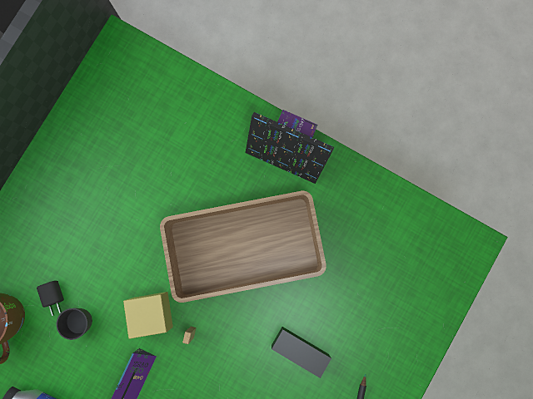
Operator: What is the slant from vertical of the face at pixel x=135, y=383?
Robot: 36 degrees
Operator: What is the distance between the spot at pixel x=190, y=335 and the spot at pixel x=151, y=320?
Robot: 7 centimetres
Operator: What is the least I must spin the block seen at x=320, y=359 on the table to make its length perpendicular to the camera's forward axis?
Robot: 30 degrees
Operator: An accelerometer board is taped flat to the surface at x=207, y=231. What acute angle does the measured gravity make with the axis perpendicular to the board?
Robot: 0 degrees
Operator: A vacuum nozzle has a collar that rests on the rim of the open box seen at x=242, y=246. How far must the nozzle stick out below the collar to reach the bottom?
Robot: 7 centimetres
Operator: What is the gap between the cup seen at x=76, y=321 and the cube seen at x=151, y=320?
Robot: 7 centimetres
